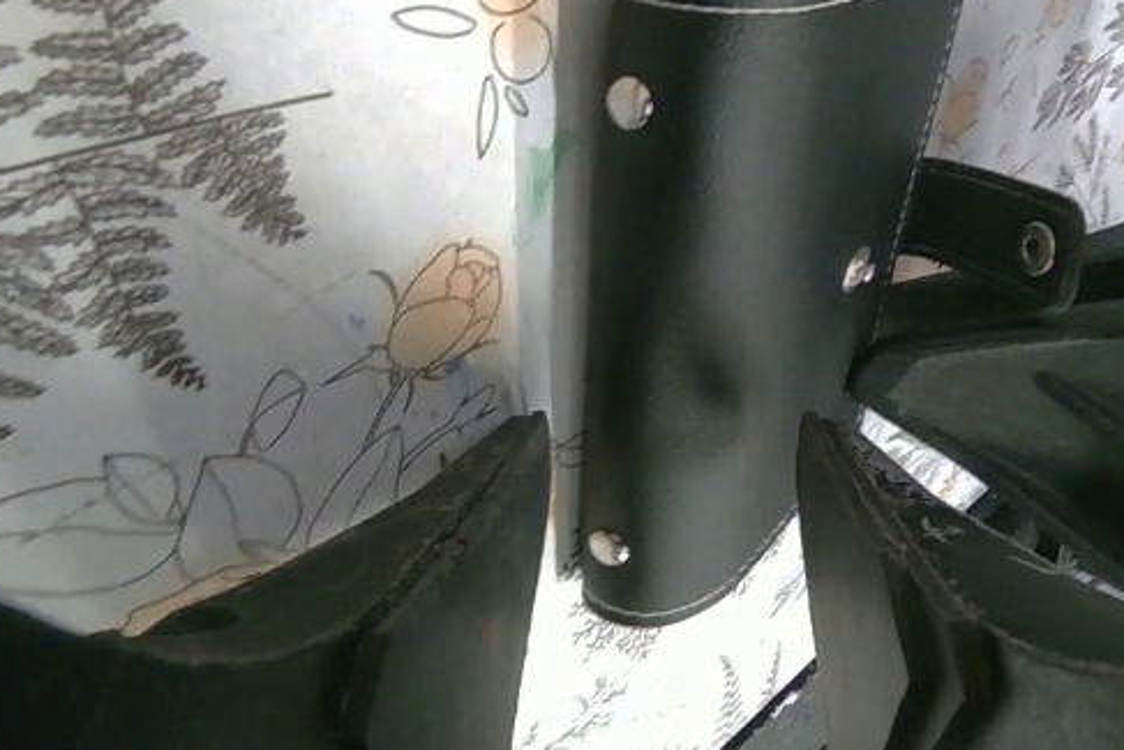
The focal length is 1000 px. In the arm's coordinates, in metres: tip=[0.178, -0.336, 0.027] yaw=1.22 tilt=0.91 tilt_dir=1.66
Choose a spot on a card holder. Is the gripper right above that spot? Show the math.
Card holder: at (776, 51)
Spot straight below the gripper: (666, 434)
Error right in the picture ~ 0.013 m
Error up in the picture ~ 0.057 m
Picture right, in the arm's axes = (cos(yaw), sin(yaw)) = (cos(1.22), sin(1.22)) = (0.344, 0.939)
Picture up, in the arm's axes = (-sin(yaw), cos(yaw)) = (-0.939, 0.344)
Move = error right * picture right + error up * picture up = 0.013 * (0.344, 0.939) + 0.057 * (-0.939, 0.344) = (-0.049, 0.032) m
Target = tip + move = (0.178, -0.336) + (-0.049, 0.032) = (0.129, -0.304) m
Length of the move = sqrt((-0.049)**2 + 0.032**2) = 0.059 m
Lined up (within 0.02 m)? 0.059 >= 0.02, so no
